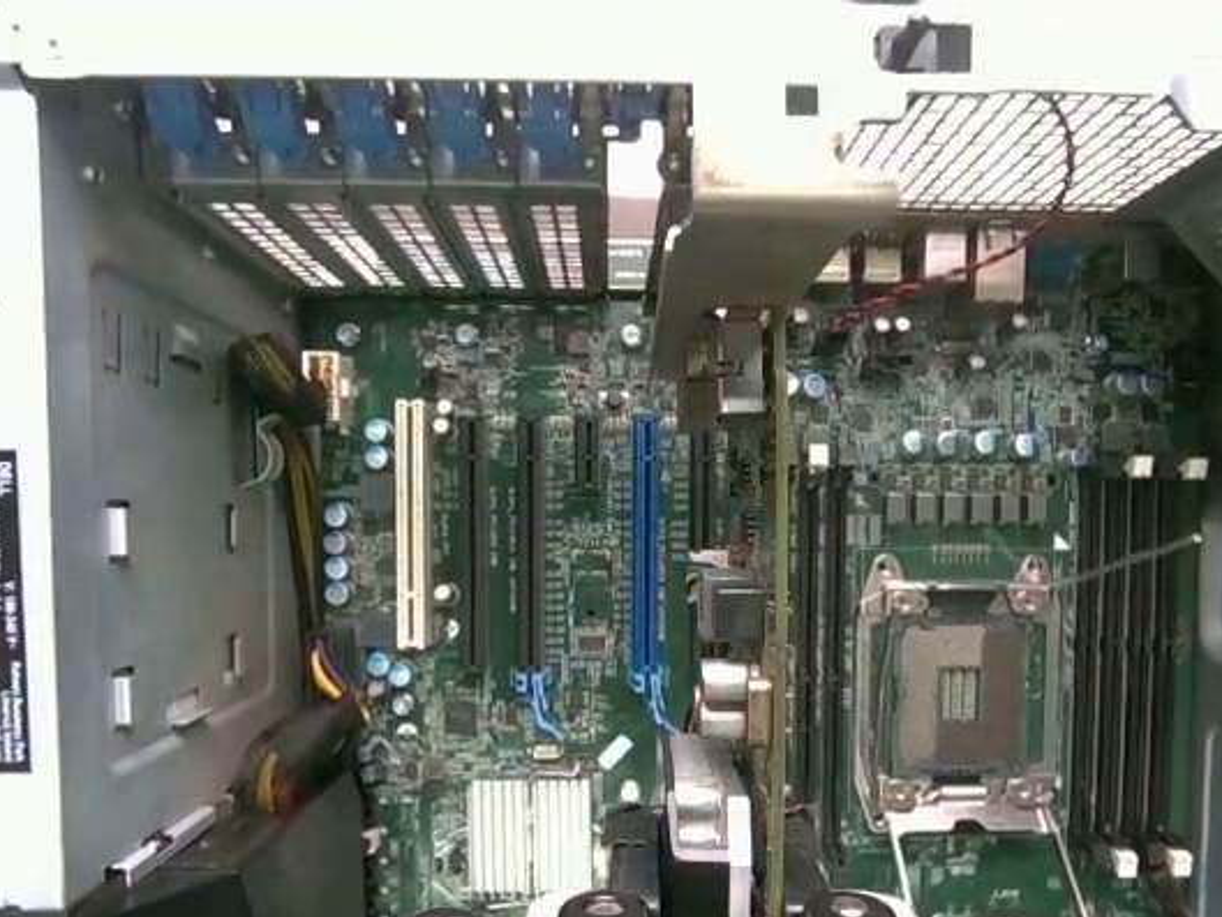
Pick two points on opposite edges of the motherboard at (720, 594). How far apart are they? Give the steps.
Physical size ≈ 31.8 cm
Endpoints: (325, 583), (1193, 608)
Size in pixels = √((1193 - 325)² + (608 - 583)²) = 868 px
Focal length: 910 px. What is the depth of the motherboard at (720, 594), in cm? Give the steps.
Distance from the camera = focal length × physical size / size in pixels = 910 × 31.8 / 868 = 33.3 cm
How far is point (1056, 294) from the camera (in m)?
0.331
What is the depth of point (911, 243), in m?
0.312
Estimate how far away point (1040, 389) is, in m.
0.333
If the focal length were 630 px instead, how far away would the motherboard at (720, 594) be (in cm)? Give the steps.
Distance from the camera = focal length × physical size / size in pixels = 630 × 31.8 / 868 = 23.1 cm
